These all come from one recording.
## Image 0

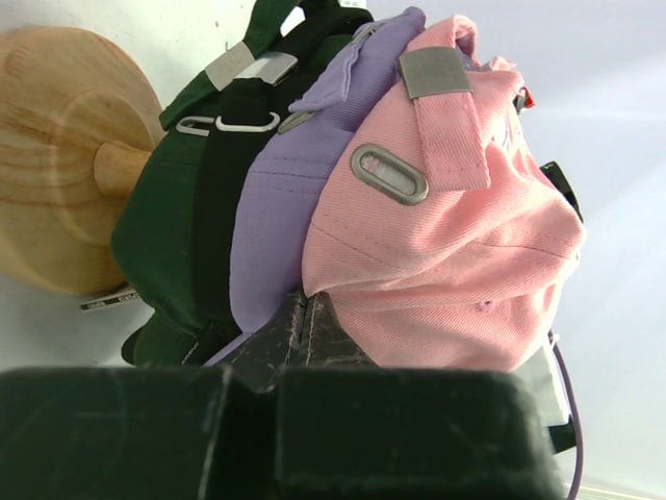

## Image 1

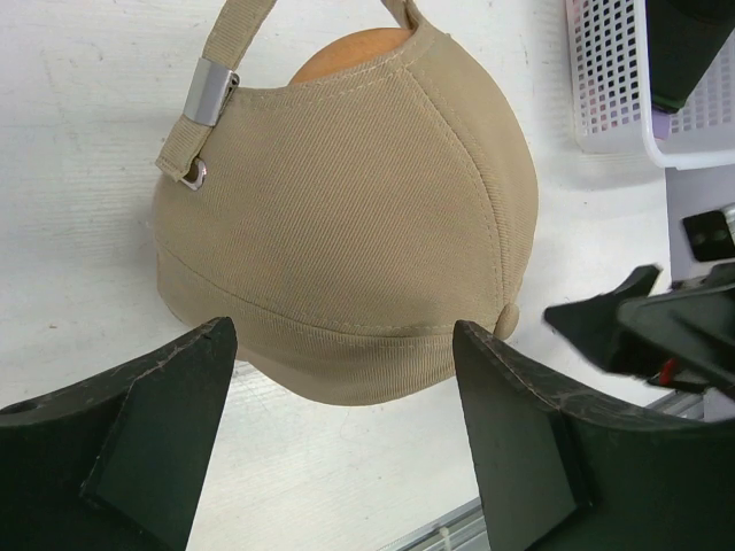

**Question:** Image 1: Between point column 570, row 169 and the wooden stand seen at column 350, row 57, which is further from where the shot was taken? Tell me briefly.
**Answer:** Point column 570, row 169 is more distant.

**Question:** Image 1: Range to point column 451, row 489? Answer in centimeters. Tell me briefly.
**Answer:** About 47 centimetres.

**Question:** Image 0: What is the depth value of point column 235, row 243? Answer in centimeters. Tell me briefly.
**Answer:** Roughly 14 centimetres from the viewpoint.

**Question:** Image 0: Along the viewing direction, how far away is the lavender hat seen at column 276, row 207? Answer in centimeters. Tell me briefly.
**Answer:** The camera is 14 centimetres from the lavender hat seen at column 276, row 207.

